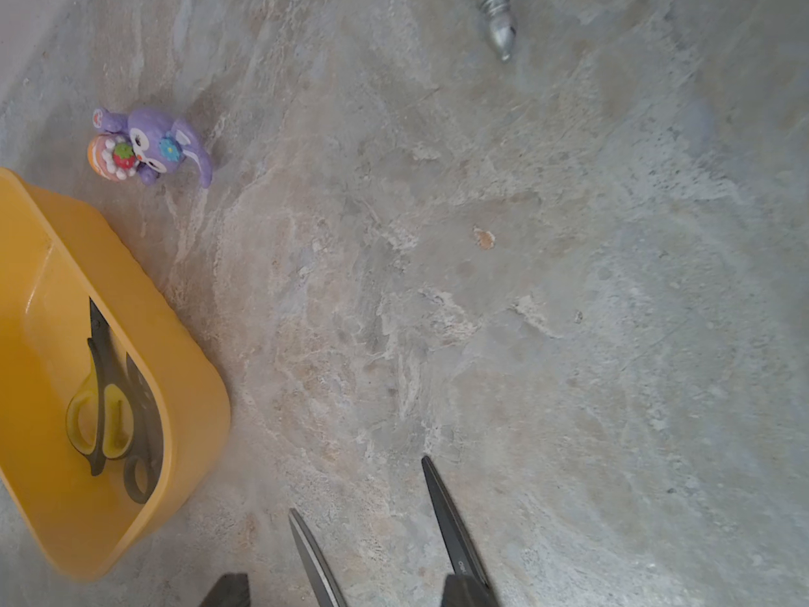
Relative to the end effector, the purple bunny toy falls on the left.
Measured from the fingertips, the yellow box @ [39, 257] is 38 cm away.
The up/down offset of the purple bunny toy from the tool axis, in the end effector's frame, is 7 cm up.
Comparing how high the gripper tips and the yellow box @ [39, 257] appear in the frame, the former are lower.
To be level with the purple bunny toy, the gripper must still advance 23 cm.
